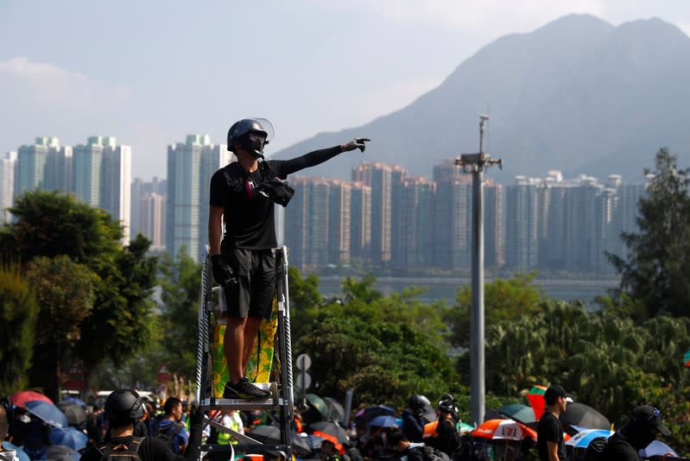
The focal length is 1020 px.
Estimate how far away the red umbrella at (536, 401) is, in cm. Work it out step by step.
Edge pixels: (540, 385), (537, 421)
Real size ≈ 39.1 cm
Apparent size = √((540 − 537)² + (421 − 385)²) = 36 px
Depth = focal length × real size ÷ apparent size = 1020 × 39.1 ÷ 36 = 1107.8 cm
